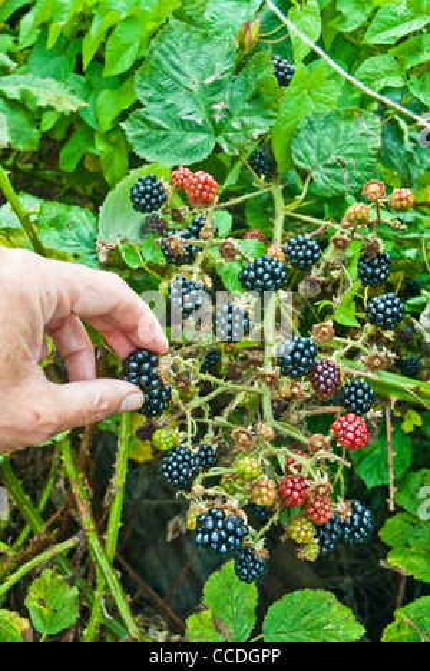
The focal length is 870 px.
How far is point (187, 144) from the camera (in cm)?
40.3
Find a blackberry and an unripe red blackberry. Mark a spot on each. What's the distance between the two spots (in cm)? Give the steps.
Blackberry: at (146, 382), depth ≈ 34.2 cm
Unripe red blackberry: at (326, 379), depth ≈ 34.9 cm
Difference in the image plane ≈ 7.2 cm
Depth difference = 34.9 - 34.2 = 0.7 cm
Distance = √(difference in the image plane² + depth difference²) = √(7.2² + 0.7²) = 7.2 cm
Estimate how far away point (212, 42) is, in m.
0.40
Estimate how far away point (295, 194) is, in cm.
43.9
